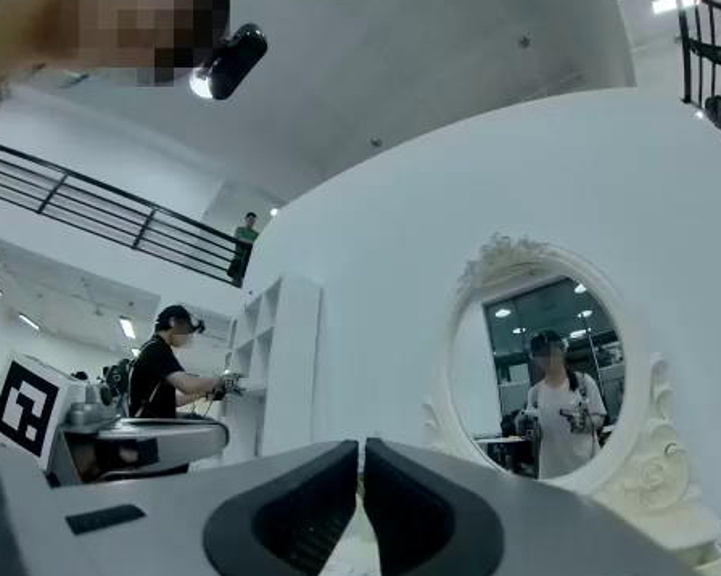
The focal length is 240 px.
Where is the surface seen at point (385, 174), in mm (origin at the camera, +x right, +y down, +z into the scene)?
(145, -686, 1417)

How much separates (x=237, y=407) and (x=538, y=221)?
174.3cm

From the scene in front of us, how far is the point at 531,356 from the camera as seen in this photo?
538 mm

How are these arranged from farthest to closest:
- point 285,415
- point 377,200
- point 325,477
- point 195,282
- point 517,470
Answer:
1. point 195,282
2. point 377,200
3. point 285,415
4. point 517,470
5. point 325,477

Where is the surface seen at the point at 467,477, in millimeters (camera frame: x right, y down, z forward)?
(35, 61, 61)

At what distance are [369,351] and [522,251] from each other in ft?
2.126

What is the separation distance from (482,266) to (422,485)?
0.724 metres

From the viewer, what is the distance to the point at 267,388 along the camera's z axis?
0.989m

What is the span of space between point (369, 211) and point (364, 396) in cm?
98.8

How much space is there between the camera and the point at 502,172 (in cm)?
78.8

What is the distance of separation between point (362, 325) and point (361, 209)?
0.753m

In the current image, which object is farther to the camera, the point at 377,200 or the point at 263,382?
the point at 377,200

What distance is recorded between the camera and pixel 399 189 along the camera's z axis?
1.235m

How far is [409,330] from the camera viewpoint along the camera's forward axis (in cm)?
83.6

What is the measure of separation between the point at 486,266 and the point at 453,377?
34.9 cm

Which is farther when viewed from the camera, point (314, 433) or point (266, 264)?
point (266, 264)

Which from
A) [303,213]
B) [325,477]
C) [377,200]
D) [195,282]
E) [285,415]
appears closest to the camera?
[325,477]

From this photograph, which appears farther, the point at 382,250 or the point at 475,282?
the point at 382,250

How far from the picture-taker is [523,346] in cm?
56.3

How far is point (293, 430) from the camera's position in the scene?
973 millimetres

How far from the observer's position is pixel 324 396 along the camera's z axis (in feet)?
3.440

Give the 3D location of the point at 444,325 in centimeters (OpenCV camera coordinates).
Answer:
(26.0, 11.3, 71.3)

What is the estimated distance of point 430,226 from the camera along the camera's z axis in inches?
37.82
